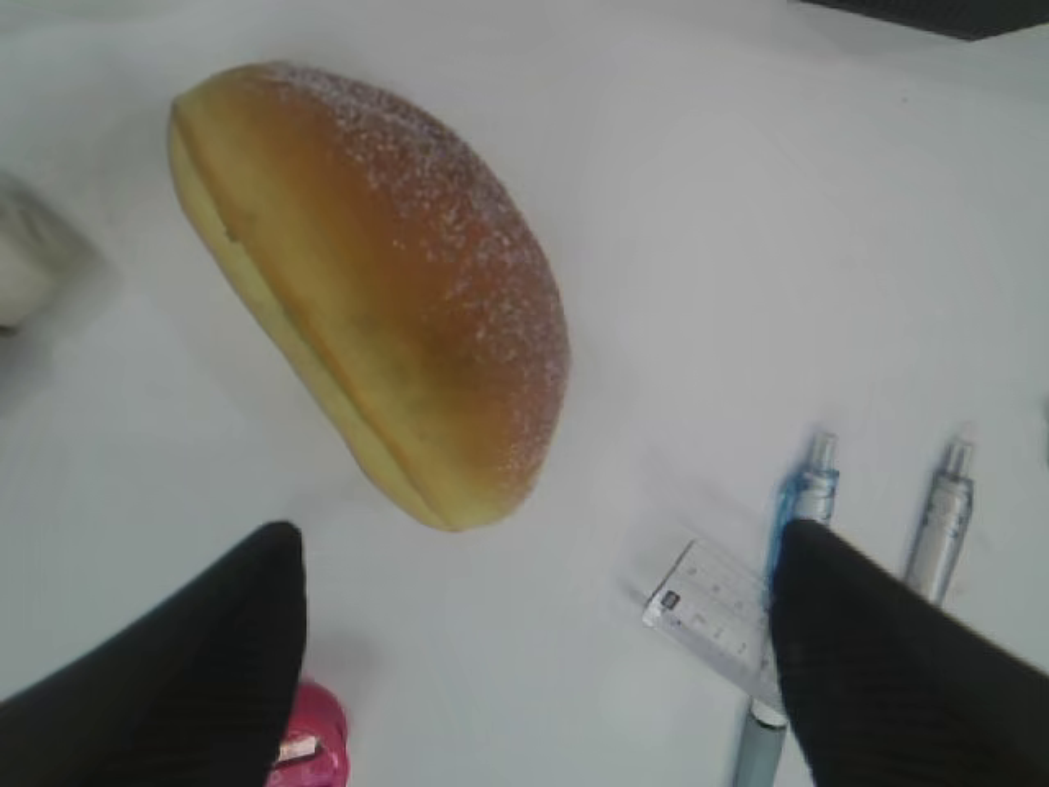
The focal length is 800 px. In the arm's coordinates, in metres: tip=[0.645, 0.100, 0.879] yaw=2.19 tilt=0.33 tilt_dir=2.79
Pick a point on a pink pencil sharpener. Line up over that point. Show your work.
Pink pencil sharpener: pixel (312, 761)
Where the gripper would land: (469, 469)
Error right in the image ≈ -0.035 m
Error up in the image ≈ -0.085 m
Image right, in the arm's axes = (cos(yaw), sin(yaw)) = (cos(2.19), sin(2.19)) = (-0.580, 0.814)
Image up, in the arm's axes = (-sin(yaw), cos(yaw)) = (-0.814, -0.580)
Move = error right × image right + error up × image up = -0.035 × (-0.580, 0.814) + (-0.085) × (-0.814, -0.580) = (0.089, 0.021) m
New position = tip + move = (0.645, 0.100) + (0.089, 0.021) = (0.734, 0.121) m
Distance to move = √(0.089² + 0.021²) = 0.091 m
Lined up before the move (within 0.02 m)? 0.091 ≥ 0.02, so no
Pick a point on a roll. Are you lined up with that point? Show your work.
Roll: pixel (377, 250)
Where the gripper would land: (469, 469)
Error right in the image ≈ -0.019 m
Error up in the image ≈ 0.047 m
Image right, in the arm's axes = (cos(yaw), sin(yaw)) = (cos(2.19), sin(2.19)) = (-0.580, 0.814)
Image up, in the arm's axes = (-sin(yaw), cos(yaw)) = (-0.814, -0.580)
Move = error right × image right + error up × image up = -0.019 × (-0.580, 0.814) + 0.047 × (-0.814, -0.580) = (-0.027, -0.043) m
New position = tip + move = (0.645, 0.100) + (-0.027, -0.043) = (0.618, 0.057) m
Distance to move = √((-0.027)² + (-0.043)²) = 0.051 m
Lined up (within 0.02 m)? 0.051 ≥ 0.02, so no
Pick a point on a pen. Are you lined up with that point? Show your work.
Pen: pixel (810, 491)
Where the gripper would land: (469, 469)
Error right in the image ≈ 0.115 m
Error up in the image ≈ -0.029 m
Image right, in the arm's axes = (cos(yaw), sin(yaw)) = (cos(2.19), sin(2.19)) = (-0.580, 0.814)
Image up, in the arm's axes = (-sin(yaw), cos(yaw)) = (-0.814, -0.580)
Move = error right × image right + error up × image up = 0.115 × (-0.580, 0.814) + (-0.029) × (-0.814, -0.580) = (-0.043, 0.110) m
New position = tip + move = (0.645, 0.100) + (-0.043, 0.110) = (0.602, 0.210) m
Distance to move = √((-0.043)² + 0.110²) = 0.118 m
Lined up (within 0.02 m)? 0.118 ≥ 0.02, so no
